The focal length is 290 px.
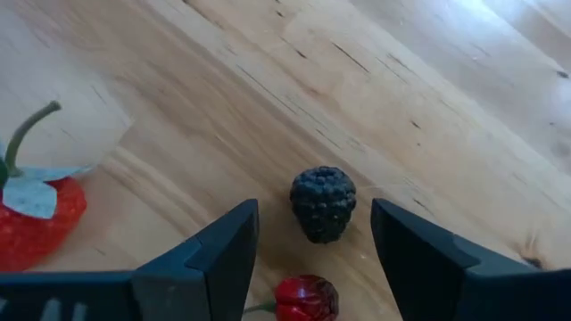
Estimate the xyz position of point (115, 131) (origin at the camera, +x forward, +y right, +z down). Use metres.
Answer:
(0.107, -0.065, -0.012)

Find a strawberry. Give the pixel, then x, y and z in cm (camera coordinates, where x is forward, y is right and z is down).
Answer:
(36,214), at (7.6, -6.7, 1.4)

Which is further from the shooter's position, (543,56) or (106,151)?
(543,56)

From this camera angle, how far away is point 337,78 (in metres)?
0.122

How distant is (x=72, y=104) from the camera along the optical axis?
10.7 cm

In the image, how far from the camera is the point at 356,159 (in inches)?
4.67

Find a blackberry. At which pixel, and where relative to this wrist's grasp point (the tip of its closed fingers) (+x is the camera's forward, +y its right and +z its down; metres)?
[323,204], offset (-0.012, 0.000, -0.004)

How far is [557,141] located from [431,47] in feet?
0.239

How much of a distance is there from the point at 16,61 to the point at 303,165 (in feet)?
0.371

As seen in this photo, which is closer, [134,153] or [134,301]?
[134,301]

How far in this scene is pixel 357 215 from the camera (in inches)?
4.56

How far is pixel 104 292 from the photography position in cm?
3.6

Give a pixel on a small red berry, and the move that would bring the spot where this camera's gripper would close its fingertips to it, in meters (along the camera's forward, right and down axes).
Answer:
[305, 299], offset (-0.012, -0.006, 0.027)

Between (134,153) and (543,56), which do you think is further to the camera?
(543,56)

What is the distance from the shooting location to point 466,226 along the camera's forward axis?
12.1 centimetres

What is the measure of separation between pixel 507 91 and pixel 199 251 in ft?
0.482

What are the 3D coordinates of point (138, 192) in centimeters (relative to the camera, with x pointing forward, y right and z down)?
(10.6, -5.6, 1.1)

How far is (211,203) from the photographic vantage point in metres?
0.109

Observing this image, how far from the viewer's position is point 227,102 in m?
0.114

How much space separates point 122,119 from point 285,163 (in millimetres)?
64
